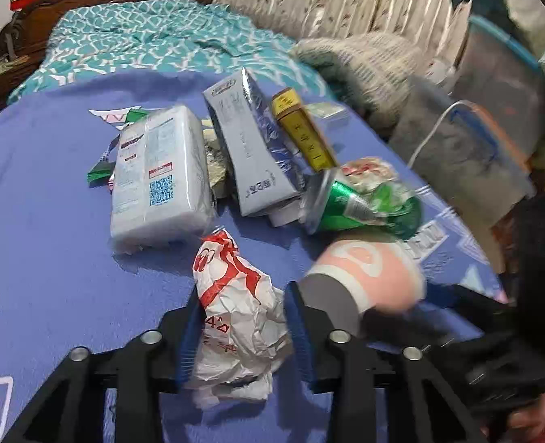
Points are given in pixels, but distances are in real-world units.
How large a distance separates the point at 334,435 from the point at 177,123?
18.1 cm

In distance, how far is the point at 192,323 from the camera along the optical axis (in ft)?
0.28

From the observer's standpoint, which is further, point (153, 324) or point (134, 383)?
point (153, 324)

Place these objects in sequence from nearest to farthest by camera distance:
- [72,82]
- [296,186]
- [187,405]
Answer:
[187,405] → [296,186] → [72,82]

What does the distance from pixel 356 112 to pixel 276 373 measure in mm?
779

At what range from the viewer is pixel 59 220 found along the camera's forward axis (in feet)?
0.47

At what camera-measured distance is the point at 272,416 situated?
11.0 cm

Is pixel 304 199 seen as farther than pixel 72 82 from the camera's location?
No

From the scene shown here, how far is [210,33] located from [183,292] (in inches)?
47.40

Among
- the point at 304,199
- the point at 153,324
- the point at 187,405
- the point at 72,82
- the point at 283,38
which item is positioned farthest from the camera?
the point at 283,38

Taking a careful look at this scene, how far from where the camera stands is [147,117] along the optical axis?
0.16 metres

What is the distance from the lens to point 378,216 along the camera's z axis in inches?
6.46

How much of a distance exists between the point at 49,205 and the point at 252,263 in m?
0.18

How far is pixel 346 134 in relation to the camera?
44.0 cm

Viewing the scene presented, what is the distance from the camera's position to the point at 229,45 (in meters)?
0.85

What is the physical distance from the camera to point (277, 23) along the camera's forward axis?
134.3 centimetres

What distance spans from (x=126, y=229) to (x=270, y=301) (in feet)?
0.32

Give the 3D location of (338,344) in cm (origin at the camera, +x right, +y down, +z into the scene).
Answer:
(2.2, 3.9, 7.1)

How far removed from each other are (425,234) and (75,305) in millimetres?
381

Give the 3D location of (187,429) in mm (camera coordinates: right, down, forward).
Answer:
(-41, 109, 91)

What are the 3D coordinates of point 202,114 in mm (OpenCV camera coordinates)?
(-103, -165, 345)

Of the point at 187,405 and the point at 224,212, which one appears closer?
the point at 187,405

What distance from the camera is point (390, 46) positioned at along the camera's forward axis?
654 millimetres
